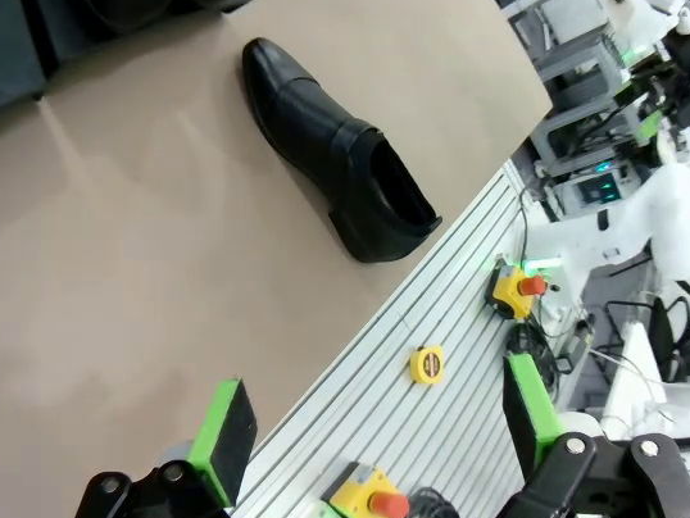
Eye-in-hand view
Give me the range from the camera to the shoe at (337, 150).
Approx. 42.1 centimetres
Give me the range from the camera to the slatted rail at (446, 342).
Approx. 77.5 centimetres
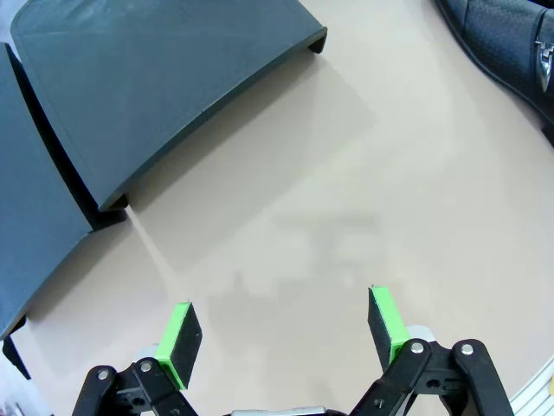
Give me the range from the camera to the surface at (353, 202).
Approx. 24.3 centimetres
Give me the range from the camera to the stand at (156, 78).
Approx. 20.0 centimetres
